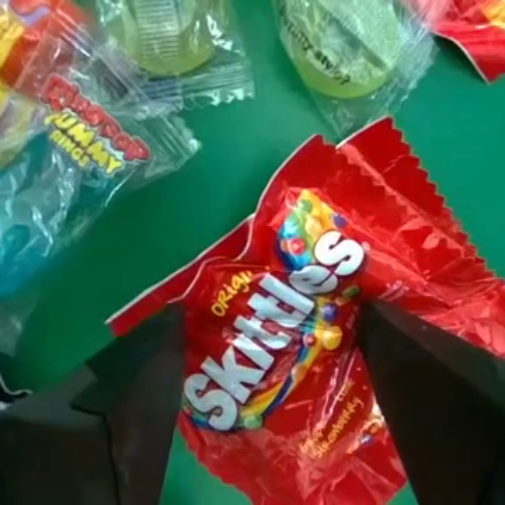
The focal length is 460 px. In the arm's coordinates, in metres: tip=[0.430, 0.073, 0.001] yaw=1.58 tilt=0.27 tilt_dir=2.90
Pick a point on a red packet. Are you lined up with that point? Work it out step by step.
Red packet: pixel (282, 428)
Going straight down, the gripper lands at: (270, 329)
Error right in the picture ≈ 0.002 m
Error up in the picture ≈ -0.023 m
Picture right, in the arm's axes = (cos(yaw), sin(yaw)) = (cos(1.58), sin(1.58)) = (-0.009, 1.000)
Picture up, in the arm's axes = (-sin(yaw), cos(yaw)) = (-1.000, -0.009)
Move = error right × picture right + error up × picture up = 0.002 × (-0.009, 1.000) + (-0.023) × (-1.000, -0.009) = (0.023, 0.002) m
Goal = tip + move = (0.430, 0.073) + (0.023, 0.002) = (0.453, 0.075) m
Distance to move = √(0.023² + 0.002²) = 0.023 m
Lined up (within 0.02 m)? 0.023 ≥ 0.02, so no
